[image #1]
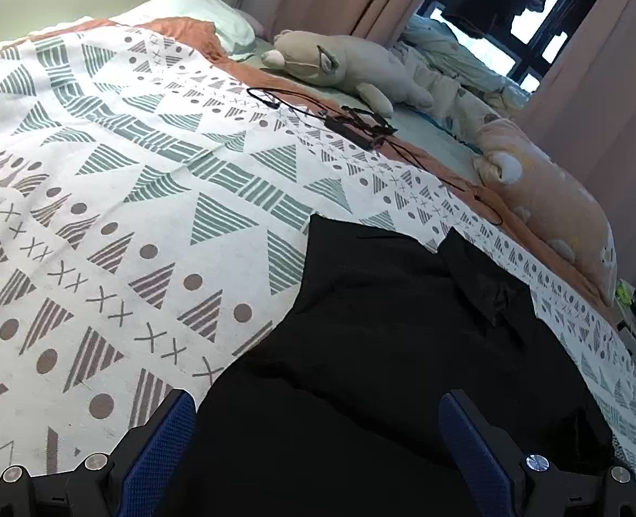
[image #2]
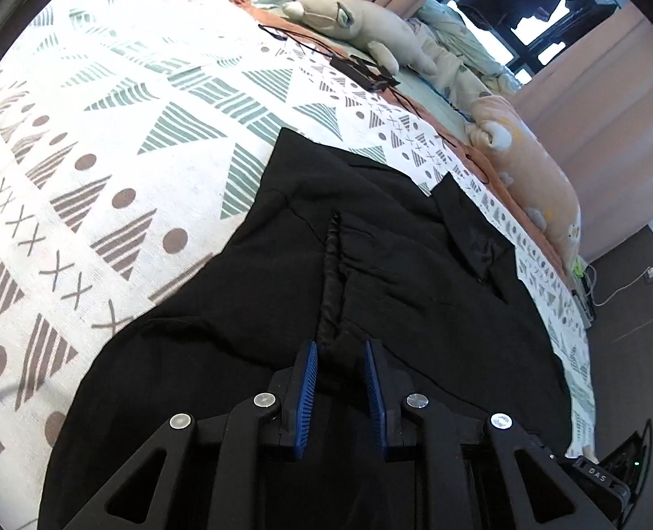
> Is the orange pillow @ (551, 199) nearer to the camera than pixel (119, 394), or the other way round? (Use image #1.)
pixel (119, 394)
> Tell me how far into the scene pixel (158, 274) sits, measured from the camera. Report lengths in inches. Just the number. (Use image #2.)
4.9
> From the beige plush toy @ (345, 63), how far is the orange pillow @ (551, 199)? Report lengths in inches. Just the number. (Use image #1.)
27.9
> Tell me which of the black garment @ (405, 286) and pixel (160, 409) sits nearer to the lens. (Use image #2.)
pixel (160, 409)
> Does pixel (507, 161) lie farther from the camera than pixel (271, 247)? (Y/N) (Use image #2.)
Y
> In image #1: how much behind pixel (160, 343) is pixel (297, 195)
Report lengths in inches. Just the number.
7.9
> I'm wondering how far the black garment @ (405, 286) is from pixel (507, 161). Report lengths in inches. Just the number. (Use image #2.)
28.8
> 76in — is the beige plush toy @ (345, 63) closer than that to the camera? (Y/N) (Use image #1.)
Y
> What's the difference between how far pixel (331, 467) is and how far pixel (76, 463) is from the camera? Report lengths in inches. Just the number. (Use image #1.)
2.1
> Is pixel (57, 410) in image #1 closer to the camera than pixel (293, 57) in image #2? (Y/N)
Y
